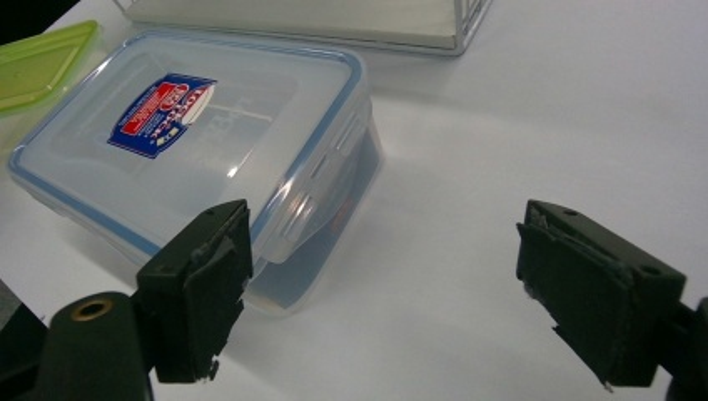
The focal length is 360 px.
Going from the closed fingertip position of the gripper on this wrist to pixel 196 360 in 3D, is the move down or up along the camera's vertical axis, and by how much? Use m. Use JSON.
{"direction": "down", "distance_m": 0.023}

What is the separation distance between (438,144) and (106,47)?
1.322 ft

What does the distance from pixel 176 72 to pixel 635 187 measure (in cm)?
24.4

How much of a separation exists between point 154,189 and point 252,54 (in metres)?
0.086

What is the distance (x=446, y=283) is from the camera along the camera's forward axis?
174 mm

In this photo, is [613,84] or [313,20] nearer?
[613,84]

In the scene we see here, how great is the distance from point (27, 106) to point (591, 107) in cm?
39.8

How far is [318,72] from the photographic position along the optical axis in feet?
0.552

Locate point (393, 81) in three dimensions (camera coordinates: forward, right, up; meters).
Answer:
(0.252, 0.028, 0.083)

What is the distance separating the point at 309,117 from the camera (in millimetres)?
154

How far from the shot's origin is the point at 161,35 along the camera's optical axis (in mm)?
232

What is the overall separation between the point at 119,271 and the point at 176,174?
0.399ft

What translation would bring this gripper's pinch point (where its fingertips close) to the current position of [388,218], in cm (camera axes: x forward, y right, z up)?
(8.8, 1.0, -0.3)

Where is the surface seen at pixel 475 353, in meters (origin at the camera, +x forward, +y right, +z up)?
(0.156, 0.052, -0.066)

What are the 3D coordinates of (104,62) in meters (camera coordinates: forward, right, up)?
(0.234, -0.162, 0.089)

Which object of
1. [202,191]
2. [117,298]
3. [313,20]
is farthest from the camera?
[313,20]

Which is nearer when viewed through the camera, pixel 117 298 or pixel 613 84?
pixel 117 298

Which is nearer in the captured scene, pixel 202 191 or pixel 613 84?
pixel 202 191

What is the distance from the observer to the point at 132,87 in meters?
0.206

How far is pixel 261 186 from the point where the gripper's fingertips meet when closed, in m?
0.054

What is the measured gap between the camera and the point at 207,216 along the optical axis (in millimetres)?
86

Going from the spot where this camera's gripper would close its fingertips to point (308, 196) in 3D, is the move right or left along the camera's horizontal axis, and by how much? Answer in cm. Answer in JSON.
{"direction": "left", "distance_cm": 2.7}

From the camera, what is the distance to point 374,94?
0.251 metres

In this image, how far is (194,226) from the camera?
0.081m

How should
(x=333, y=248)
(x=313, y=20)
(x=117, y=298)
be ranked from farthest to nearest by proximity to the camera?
(x=313, y=20) → (x=333, y=248) → (x=117, y=298)

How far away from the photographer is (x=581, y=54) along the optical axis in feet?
0.717
